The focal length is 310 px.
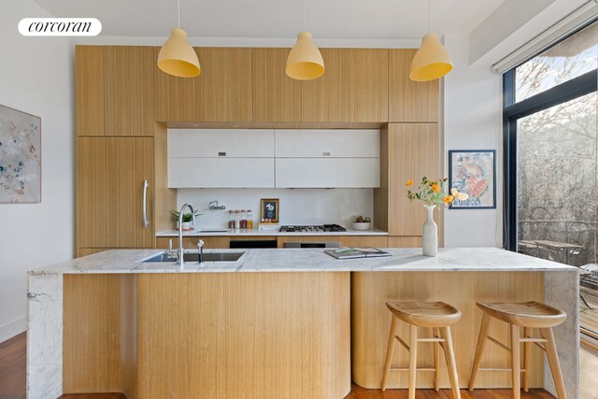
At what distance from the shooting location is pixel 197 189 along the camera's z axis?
387 cm

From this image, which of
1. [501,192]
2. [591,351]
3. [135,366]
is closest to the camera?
[135,366]

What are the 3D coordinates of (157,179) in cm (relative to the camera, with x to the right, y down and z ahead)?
(-152, -21, 328)

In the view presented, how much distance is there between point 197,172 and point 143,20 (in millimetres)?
1666

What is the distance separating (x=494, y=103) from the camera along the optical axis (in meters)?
3.47

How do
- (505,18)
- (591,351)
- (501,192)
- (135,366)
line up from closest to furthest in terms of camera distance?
(135,366) < (591,351) < (505,18) < (501,192)

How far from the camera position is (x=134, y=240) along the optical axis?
128 inches

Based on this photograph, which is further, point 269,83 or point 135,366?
point 269,83

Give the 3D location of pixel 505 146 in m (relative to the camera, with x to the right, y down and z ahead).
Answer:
(2.31, -0.60, 3.43)

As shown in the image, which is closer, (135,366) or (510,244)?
(135,366)

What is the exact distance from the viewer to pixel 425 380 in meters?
2.02

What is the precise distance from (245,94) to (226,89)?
209 millimetres

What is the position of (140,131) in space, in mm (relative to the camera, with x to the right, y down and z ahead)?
(-1675, -721, 3236)

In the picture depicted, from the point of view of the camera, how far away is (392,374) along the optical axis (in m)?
2.00

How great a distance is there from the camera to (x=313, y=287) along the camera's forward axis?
176 cm

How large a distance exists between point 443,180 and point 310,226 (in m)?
1.98

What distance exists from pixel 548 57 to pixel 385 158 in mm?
1695

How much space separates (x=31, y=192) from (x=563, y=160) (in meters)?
4.77

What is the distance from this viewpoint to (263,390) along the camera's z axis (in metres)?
1.74

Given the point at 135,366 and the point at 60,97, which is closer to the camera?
the point at 135,366

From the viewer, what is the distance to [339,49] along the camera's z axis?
3318 mm

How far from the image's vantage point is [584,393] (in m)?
1.99

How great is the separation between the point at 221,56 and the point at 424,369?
3.33 m
